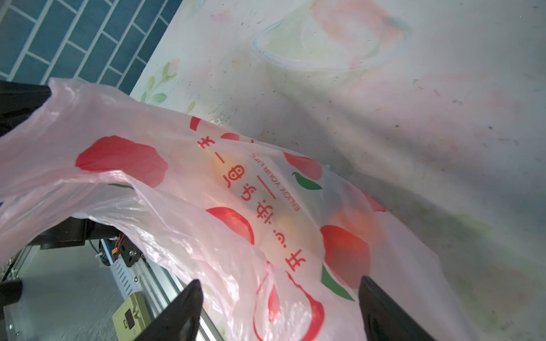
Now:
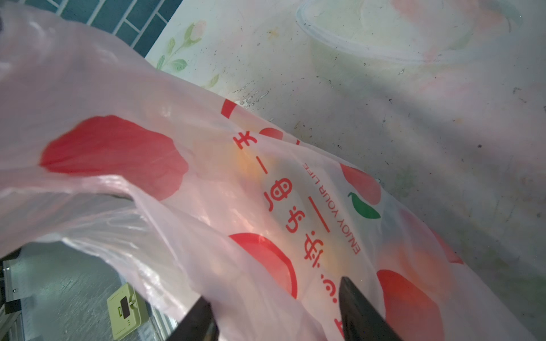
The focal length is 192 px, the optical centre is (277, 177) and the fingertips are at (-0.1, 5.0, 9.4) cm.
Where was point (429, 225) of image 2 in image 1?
[364, 191]
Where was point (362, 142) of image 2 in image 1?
[313, 137]
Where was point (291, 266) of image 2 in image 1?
[249, 224]
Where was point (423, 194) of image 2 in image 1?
[363, 170]
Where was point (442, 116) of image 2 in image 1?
[368, 108]
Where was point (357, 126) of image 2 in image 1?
[308, 125]
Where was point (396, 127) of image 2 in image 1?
[337, 121]
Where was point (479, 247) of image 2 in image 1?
[407, 202]
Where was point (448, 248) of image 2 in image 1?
[375, 203]
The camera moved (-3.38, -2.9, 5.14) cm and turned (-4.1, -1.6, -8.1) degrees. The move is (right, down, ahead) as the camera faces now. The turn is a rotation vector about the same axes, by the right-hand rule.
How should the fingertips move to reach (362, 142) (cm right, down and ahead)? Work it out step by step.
Same point in image 1: (313, 137)
Lens distortion: small
Corrected for the turn = (313, 137) rotated by (4.1, 1.6, 8.1) degrees = (326, 128)
Parallax in x = 326 - 362 = -36 px
Pixels from centre = 326 - 277 = 49 px
Depth = (focal length * move right - pixels from centre * move ahead) / parallax = (192 * (-3.38) - 49 * 5.14) / (-36) = (-648.96 - 251.86) / (-36) = -900.82 / (-36) = 25.0 cm
Right of the camera: about 11.1 cm
Down from the camera: about -4.3 cm
From the fingertips = (right, down, depth) - fingertips = (11.1, -4.3, 25.0) - (-0.1, 5.0, 9.4) = (11.2, -9.3, 15.6) cm
Between the fingers? no
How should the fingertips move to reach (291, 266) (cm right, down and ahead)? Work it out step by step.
Same point in image 1: (249, 224)
Lens distortion: small
Corrected for the turn = (249, 224) rotated by (4.1, 1.6, 8.1) degrees = (250, 206)
Parallax in y = 206 - 266 = -60 px
Pixels from centre = 206 - 177 = 29 px
Depth = (focal length * move down - pixels from centre * move ahead) / parallax = (192 * (-2.9) - 29 * 5.14) / (-60) = (-556.8 - 149.06) / (-60) = -705.86 / (-60) = 11.8 cm
Right of the camera: about 0.9 cm
Down from the camera: about 5.1 cm
From the fingertips = (right, down, depth) - fingertips = (0.9, 5.1, 11.8) - (-0.1, 5.0, 9.4) = (1.0, 0.1, 2.4) cm
Between the fingers? no
